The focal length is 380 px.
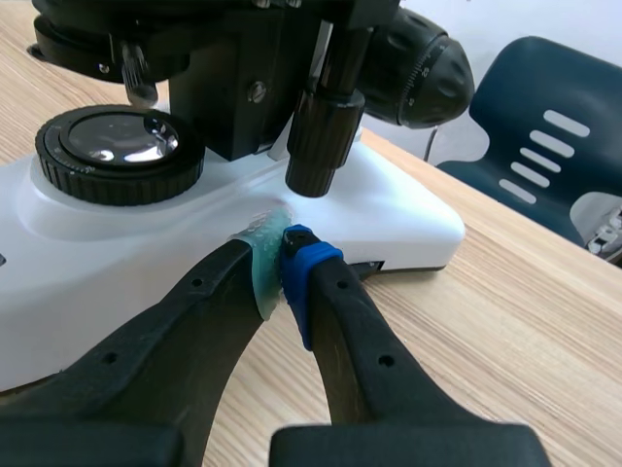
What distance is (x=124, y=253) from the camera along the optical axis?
14.5 cm

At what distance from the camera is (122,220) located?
14.6 cm

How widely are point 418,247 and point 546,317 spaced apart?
118mm

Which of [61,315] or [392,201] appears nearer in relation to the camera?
[61,315]

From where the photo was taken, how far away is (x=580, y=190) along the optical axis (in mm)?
959

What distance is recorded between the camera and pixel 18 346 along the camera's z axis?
13.6 cm

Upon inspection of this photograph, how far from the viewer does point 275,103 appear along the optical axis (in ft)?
0.614

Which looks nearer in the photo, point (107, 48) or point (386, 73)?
point (107, 48)

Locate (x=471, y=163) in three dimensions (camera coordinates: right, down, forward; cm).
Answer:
(44.9, -19.7, 110.1)

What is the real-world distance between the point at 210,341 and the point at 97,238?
0.282 ft

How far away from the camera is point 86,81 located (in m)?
0.362

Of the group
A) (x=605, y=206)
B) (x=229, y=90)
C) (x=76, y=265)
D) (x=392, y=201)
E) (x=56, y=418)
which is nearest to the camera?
(x=56, y=418)

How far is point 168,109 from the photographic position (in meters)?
0.207

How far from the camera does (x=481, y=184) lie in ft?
3.456

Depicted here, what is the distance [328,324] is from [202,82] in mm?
134

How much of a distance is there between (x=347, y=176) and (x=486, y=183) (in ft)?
3.110

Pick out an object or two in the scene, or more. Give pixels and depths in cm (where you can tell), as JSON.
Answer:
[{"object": "round glass light lens", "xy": [121, 146]}, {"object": "stage knob", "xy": [320, 146], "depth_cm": 15.2}, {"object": "microscope", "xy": [389, 208], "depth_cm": 23.4}]

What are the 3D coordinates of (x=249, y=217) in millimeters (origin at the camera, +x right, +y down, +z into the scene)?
(-32, -7, 178)
